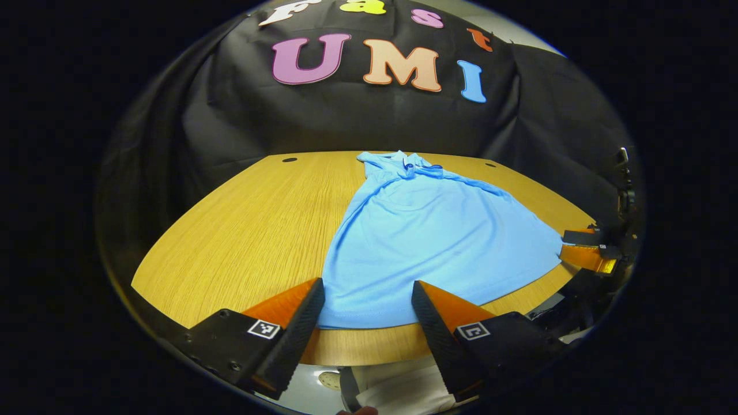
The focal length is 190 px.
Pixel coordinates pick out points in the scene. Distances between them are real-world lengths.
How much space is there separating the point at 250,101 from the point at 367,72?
18.85 inches

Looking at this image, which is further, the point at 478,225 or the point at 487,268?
the point at 478,225

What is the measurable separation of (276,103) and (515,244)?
2.770ft

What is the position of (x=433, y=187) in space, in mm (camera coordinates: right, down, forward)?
(134, -59, 363)

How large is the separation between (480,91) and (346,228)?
35.91 inches

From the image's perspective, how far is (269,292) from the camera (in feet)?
0.45

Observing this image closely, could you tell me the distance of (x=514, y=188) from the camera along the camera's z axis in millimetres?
421

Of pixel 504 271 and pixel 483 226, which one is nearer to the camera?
pixel 504 271

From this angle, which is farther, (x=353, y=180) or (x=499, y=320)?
(x=353, y=180)

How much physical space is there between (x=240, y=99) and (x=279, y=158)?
0.38m

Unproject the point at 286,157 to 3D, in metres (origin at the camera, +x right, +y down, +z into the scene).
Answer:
(-0.308, -0.230, 0.610)

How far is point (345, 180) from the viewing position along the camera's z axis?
0.40m

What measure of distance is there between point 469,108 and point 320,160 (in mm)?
700

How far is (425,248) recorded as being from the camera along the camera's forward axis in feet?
0.66

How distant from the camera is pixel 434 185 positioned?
0.37 metres

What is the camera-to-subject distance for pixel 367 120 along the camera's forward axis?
634 millimetres

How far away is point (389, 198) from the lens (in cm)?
30.8

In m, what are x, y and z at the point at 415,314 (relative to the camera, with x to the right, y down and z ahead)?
(0.038, 0.096, 0.127)

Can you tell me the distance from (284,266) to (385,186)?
250 mm

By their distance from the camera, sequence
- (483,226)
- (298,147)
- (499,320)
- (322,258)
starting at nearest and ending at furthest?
(499,320) < (322,258) < (483,226) < (298,147)

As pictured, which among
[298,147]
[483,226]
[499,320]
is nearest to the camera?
[499,320]

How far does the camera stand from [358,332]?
0.11 metres

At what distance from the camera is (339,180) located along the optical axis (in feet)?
1.30
